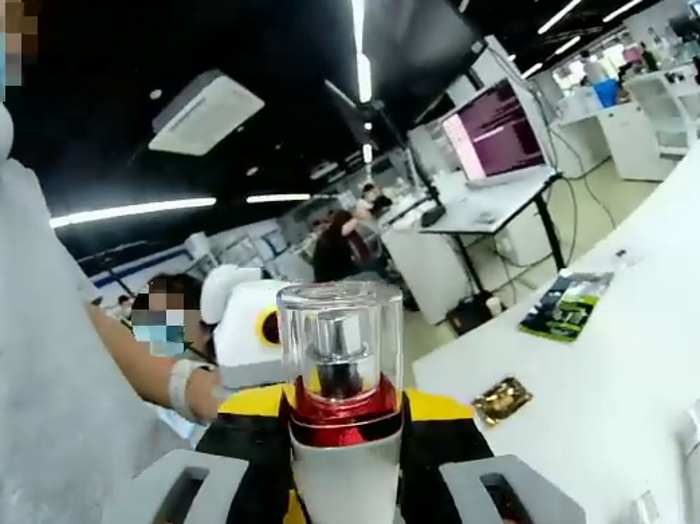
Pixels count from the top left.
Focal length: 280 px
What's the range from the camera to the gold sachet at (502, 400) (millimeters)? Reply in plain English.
The z-distance from the camera to the gold sachet at (502, 400) is 271 mm.

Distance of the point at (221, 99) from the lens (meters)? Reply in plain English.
The camera is separated from the point at (221, 99) by 1.976 m.

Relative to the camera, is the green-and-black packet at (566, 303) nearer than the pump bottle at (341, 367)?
nope

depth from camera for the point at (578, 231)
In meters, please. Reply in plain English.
In this image, the depth of the point at (578, 231) is roughly 1.712 m.

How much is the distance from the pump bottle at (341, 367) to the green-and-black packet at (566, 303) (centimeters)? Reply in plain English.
The actual distance between the pump bottle at (341, 367) and the green-and-black packet at (566, 303) is close to 41.2 cm.

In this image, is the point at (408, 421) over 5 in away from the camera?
nope

